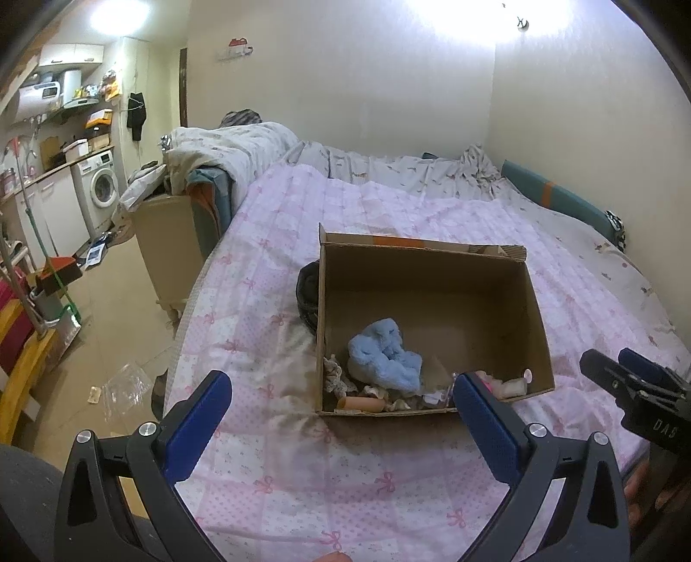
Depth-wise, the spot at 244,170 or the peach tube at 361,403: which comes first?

The peach tube at 361,403.

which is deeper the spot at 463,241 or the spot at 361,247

The spot at 463,241.

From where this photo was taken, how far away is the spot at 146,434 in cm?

5.6 centimeters.

